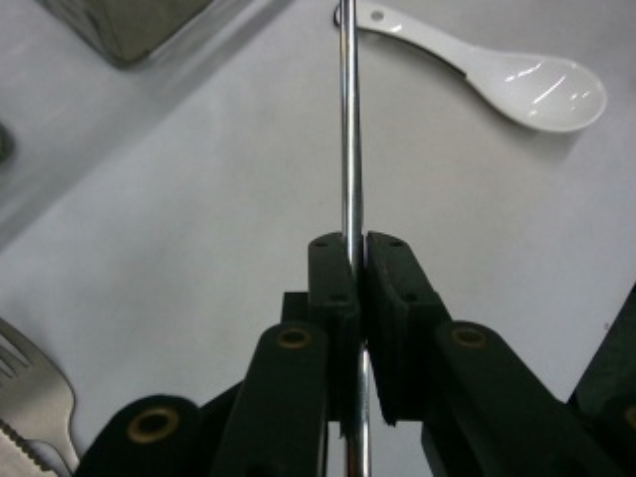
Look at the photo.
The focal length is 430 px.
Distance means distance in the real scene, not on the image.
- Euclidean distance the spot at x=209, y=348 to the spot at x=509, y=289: 14 cm.
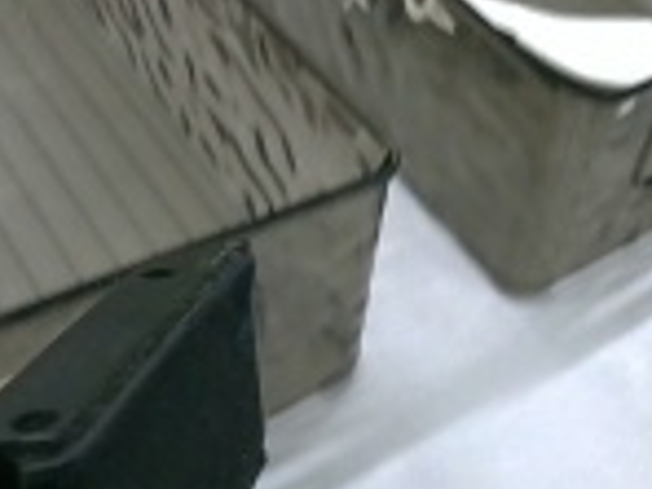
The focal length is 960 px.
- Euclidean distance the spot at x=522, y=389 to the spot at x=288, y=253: 9 cm.
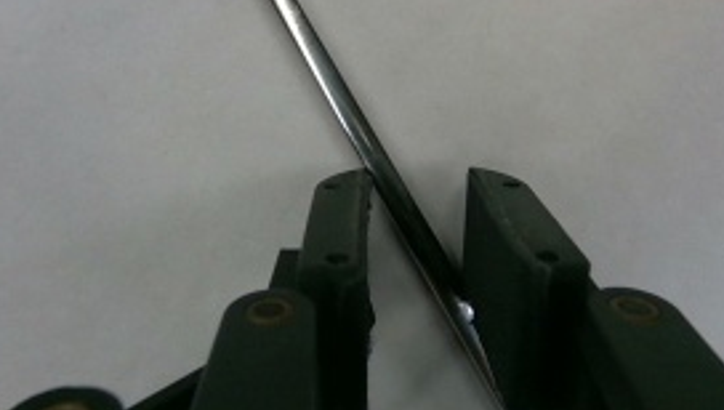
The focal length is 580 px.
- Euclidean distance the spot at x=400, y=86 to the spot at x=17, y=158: 7 cm.
